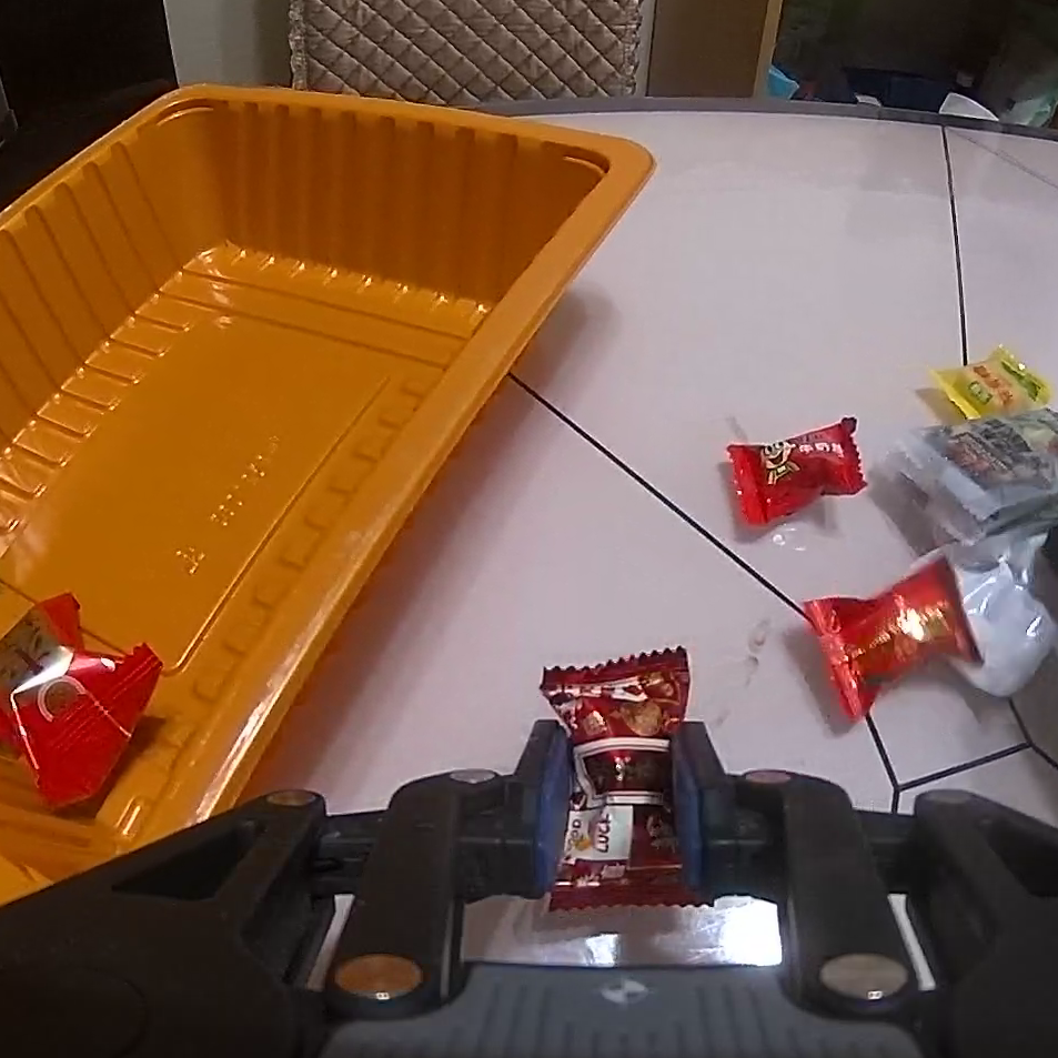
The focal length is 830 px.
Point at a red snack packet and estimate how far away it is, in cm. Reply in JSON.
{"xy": [776, 480], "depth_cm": 23.6}
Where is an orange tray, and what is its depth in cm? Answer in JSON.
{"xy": [202, 369], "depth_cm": 26.4}
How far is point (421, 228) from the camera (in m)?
0.282
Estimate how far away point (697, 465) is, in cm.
25.7
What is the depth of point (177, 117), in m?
0.269
